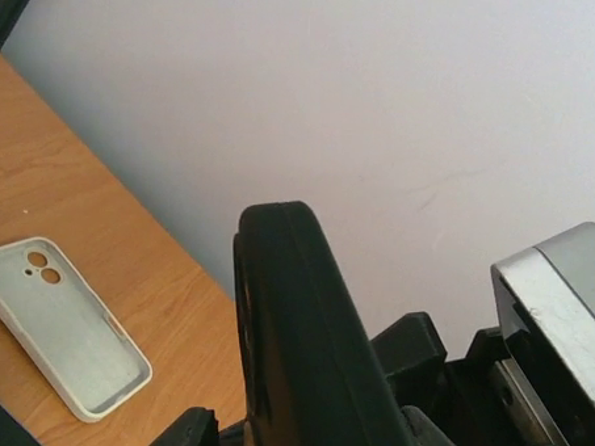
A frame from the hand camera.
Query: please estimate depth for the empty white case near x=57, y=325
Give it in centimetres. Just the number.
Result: 38.7
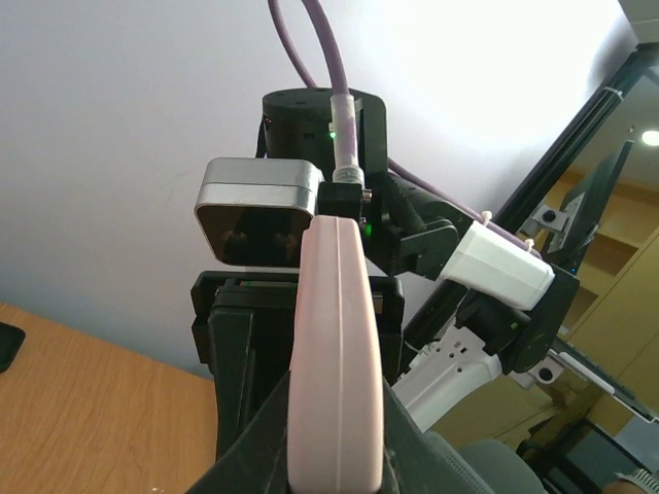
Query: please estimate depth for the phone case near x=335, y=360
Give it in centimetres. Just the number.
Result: 6.4
